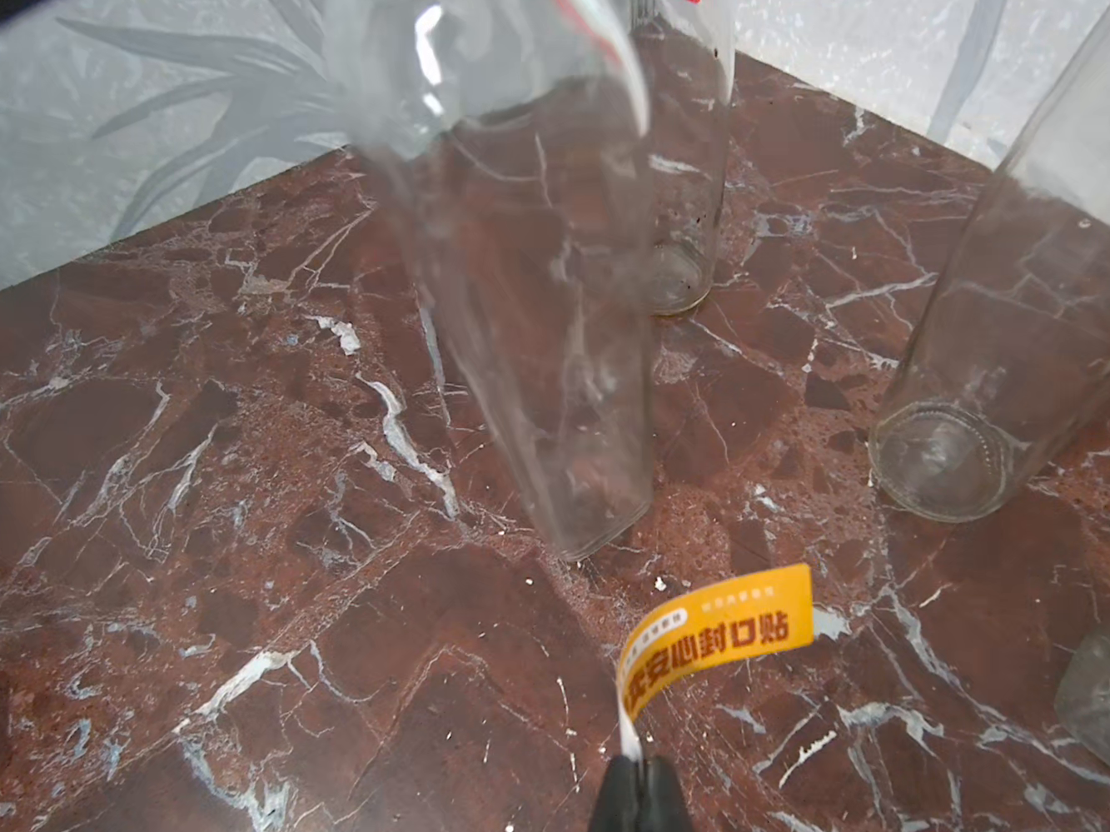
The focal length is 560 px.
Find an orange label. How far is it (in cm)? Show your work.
Location: (720, 638)
Edges: (617, 676), (811, 590)
Size in pixels = sqrt((811 - 617)**2 + (676 - 590)**2) = 212 px
Actual size ~ 4.6 cm
Depth = focal length * actual size / size in pixels = 560 * 4.6 / 212 = 12.2 cm
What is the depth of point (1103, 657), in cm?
24.6
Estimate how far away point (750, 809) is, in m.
0.224
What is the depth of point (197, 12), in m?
0.448
